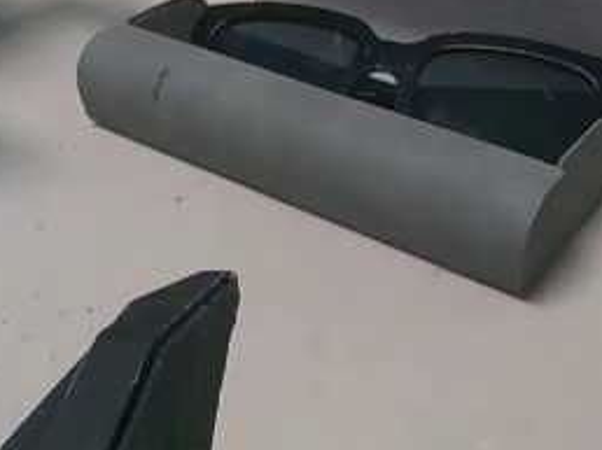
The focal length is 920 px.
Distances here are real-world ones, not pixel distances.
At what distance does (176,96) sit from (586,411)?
144 mm

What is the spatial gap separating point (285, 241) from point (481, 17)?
98mm

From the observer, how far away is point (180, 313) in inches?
4.26

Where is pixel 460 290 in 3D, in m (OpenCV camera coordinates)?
(0.039, 0.016, 0.222)

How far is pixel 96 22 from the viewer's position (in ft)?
1.163

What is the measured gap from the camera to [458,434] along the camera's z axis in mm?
186

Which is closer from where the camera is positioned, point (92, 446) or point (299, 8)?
point (92, 446)

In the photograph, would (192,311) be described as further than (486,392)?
No

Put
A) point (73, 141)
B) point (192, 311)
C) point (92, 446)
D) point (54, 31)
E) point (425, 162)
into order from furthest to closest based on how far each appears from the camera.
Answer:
1. point (54, 31)
2. point (73, 141)
3. point (425, 162)
4. point (192, 311)
5. point (92, 446)

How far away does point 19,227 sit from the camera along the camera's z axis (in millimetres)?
252

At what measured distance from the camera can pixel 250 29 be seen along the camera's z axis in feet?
0.980

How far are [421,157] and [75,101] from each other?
13.2cm

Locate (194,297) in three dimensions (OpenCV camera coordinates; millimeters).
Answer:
(-13, 9, 113)

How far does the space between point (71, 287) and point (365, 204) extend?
0.075 m

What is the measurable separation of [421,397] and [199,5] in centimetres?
17.0

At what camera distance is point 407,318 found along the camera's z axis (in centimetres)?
21.5

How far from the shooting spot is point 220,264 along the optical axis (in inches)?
9.26

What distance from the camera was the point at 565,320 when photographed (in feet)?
0.690

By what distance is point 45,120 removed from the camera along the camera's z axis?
0.974 ft

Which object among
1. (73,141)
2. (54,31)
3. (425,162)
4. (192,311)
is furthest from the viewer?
(54,31)

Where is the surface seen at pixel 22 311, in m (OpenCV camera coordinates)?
(-0.066, 0.020, 0.225)

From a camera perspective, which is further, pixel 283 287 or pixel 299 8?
pixel 299 8
